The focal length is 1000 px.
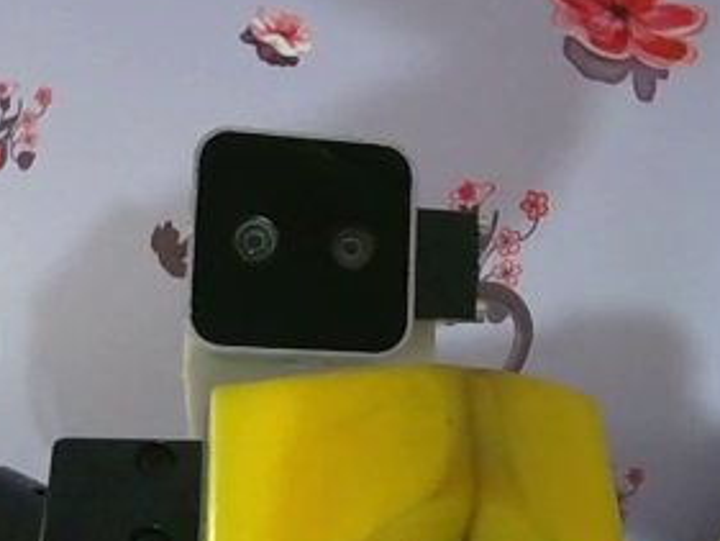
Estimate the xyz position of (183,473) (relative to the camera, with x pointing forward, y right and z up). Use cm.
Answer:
(17.0, -2.9, -3.4)

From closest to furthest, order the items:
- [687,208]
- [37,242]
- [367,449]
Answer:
[367,449]
[687,208]
[37,242]

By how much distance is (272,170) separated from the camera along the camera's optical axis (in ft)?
0.630

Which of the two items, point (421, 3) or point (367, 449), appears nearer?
point (367, 449)

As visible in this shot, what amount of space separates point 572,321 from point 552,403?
0.596 metres

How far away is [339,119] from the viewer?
0.696 meters

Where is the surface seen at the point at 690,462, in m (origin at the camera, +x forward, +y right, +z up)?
(0.690, 0.237, -0.138)

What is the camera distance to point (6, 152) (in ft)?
2.371

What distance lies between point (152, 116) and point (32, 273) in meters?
0.140

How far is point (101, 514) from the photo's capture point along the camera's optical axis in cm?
16.5

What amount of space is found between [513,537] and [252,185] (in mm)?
111

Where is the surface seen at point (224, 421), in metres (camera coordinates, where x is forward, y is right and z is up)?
(0.112, -0.015, -0.017)

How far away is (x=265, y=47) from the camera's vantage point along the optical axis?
698 millimetres

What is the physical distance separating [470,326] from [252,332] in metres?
0.522

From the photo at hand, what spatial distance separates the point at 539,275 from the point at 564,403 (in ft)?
1.928

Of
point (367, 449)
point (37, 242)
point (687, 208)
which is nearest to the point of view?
point (367, 449)

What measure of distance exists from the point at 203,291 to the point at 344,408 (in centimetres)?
8.8

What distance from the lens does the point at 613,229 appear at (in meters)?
0.683

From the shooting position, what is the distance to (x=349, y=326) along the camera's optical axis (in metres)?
0.189

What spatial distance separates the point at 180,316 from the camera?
2.360 ft

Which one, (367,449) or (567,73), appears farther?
(567,73)

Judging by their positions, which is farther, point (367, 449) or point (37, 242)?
point (37, 242)

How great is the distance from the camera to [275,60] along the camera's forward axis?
69.8cm
